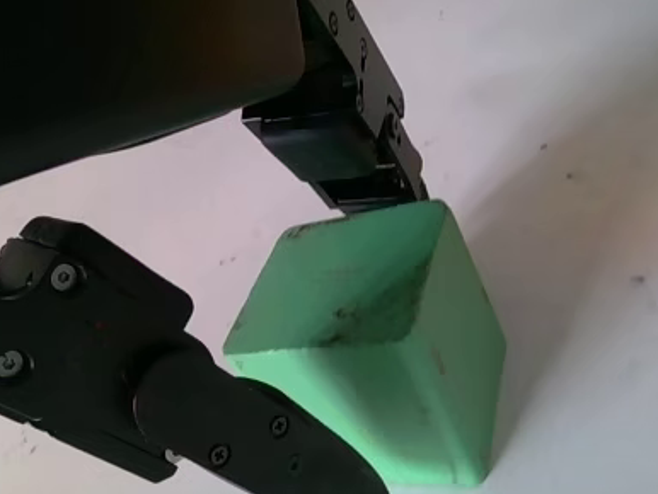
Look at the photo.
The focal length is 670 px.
the surface at 478,75 depth estimate (mm) = 272
the surface at 629,396 range from camera (mm) = 153
depth at the surface at 571,256 (mm) = 187
depth to the surface at 213,321 (mm) = 227
